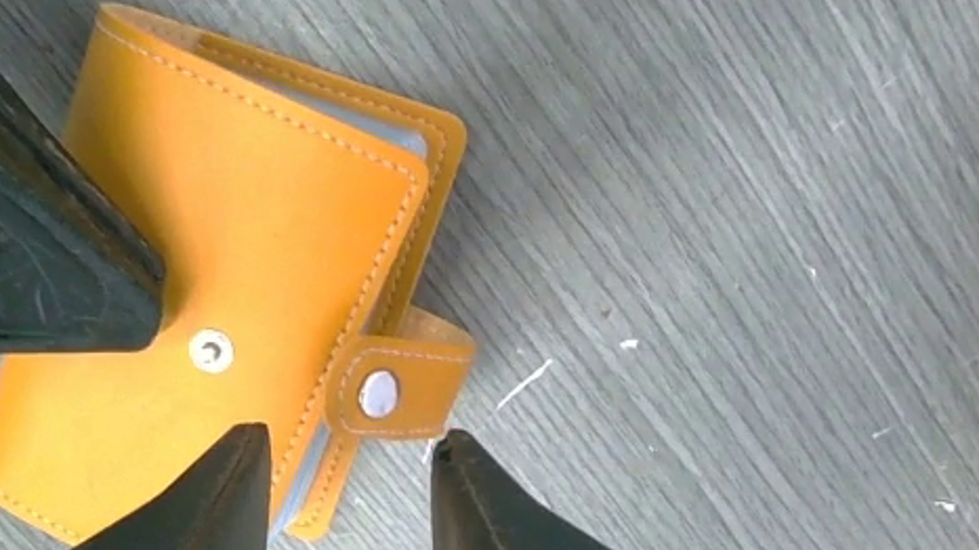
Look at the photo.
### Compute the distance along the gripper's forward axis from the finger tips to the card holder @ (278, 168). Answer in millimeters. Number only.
47

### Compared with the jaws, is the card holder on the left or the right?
left

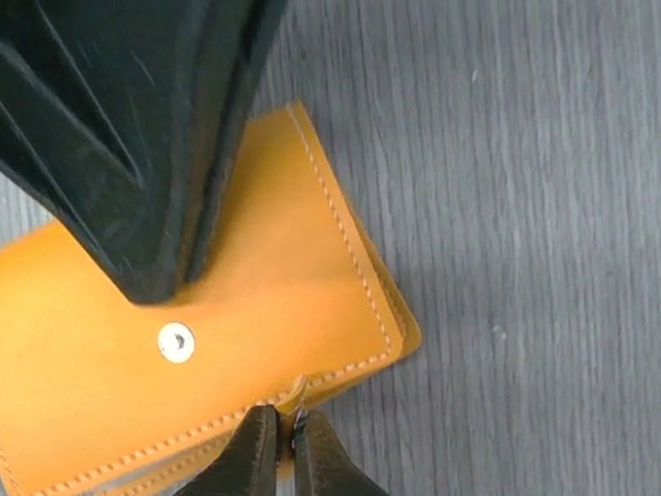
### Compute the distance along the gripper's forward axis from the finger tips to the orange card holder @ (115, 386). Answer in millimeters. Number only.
12

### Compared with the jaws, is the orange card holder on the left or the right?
left

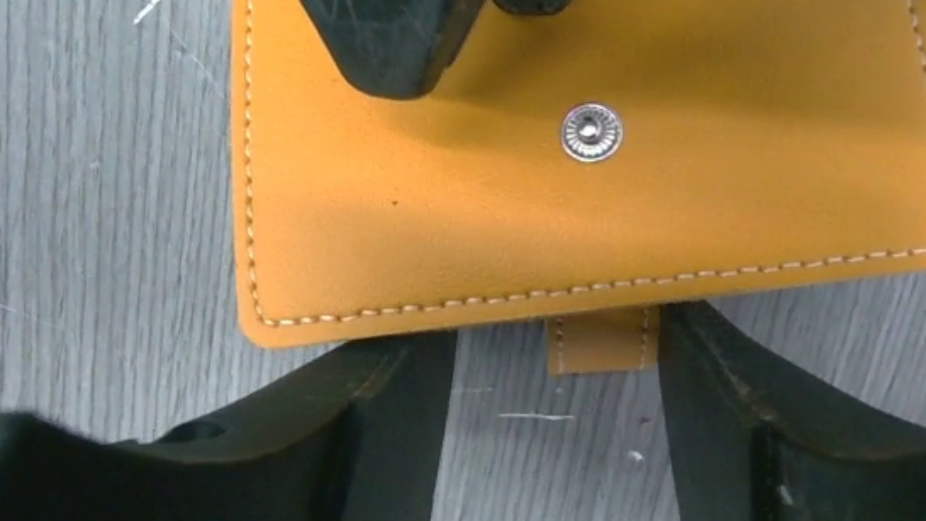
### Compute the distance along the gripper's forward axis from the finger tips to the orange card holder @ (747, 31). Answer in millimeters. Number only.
6

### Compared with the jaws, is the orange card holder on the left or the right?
right

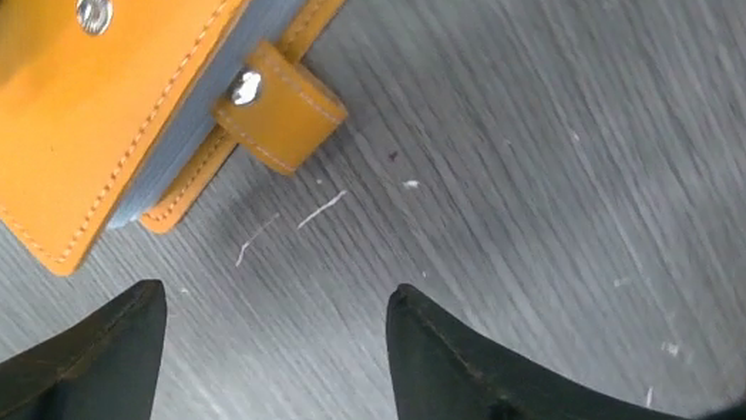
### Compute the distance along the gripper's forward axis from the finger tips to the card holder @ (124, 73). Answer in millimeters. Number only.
13

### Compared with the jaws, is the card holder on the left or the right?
left

